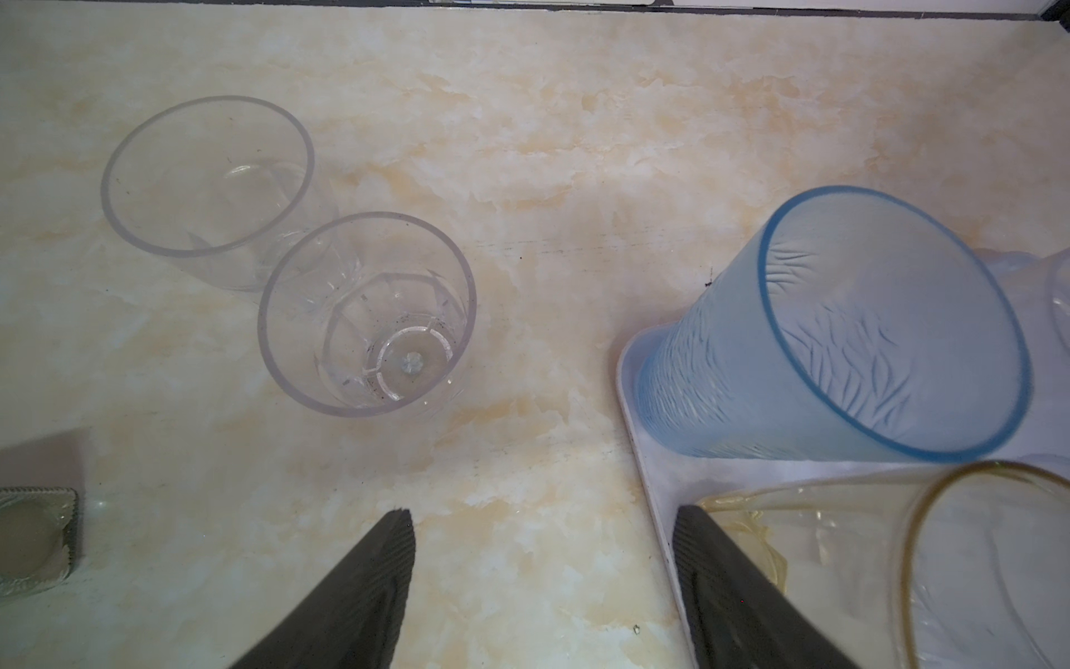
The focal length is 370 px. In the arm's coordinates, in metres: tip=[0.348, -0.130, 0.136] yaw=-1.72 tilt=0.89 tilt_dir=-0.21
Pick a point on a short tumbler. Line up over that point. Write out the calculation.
Short tumbler: at (849, 347)
Going straight down, the gripper lands at: (520, 514)
Gap right in the picture ≈ 0.138 m
Gap up in the picture ≈ 0.062 m
Picture right, in the arm's axes = (cos(yaw), sin(yaw)) = (cos(-1.72), sin(-1.72)) = (-0.149, -0.989)
Picture up, in the arm's axes = (-sin(yaw), cos(yaw)) = (0.989, -0.149)
Move = gap right × picture right + gap up × picture up = 0.138 × (-0.149, -0.989) + 0.062 × (0.989, -0.149) = (0.041, -0.146) m
Goal = tip + move = (0.348, -0.130) + (0.041, -0.146) = (0.389, -0.276) m
Length of the move = √(0.041² + (-0.146)²) = 0.152 m
Lined up before moving (within 0.02 m)? 0.152 ≥ 0.02, so no
